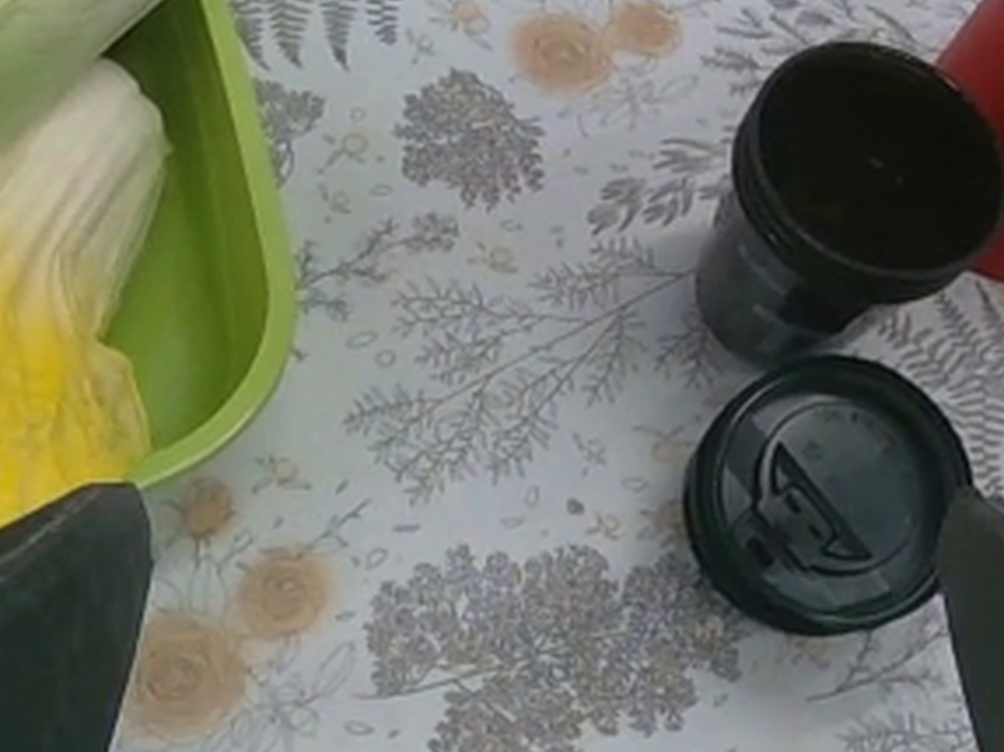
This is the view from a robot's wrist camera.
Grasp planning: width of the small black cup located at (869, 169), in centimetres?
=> Approximately 8.2 centimetres.
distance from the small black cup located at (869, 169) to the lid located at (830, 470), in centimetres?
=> I'd say 10.3 centimetres.
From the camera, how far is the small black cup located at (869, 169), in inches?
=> Roughly 17.9 inches from the viewpoint.
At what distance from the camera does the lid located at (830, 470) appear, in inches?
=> I'd estimate 18.6 inches.
